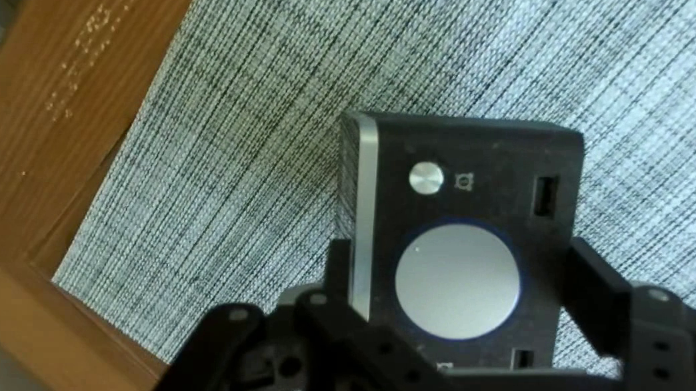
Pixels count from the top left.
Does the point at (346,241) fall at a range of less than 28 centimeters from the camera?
Yes

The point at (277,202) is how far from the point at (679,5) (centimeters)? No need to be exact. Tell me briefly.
Measured point to point, the point at (679,5) and the point at (277,202) are 20 centimeters apart.

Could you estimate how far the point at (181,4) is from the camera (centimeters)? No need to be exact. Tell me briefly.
The range from the camera to the point at (181,4) is 23 centimeters.

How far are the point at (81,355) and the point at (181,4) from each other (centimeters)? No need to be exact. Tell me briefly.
A string stretched from the point at (81,355) to the point at (181,4) would measure 25 centimeters.

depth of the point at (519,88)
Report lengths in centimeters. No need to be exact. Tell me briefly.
Measured from the camera, the point at (519,88) is 21 centimeters away.

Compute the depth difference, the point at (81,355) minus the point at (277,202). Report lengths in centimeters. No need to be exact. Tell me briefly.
With the point at (277,202) set to zero depth, the point at (81,355) sits at 8 centimeters.

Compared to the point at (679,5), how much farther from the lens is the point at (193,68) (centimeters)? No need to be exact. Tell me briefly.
The difference in camera distance, the point at (193,68) minus the point at (679,5), is 5 centimeters.

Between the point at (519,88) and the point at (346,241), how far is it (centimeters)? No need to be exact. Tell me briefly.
From the point at (346,241) to the point at (519,88) it is 11 centimeters.

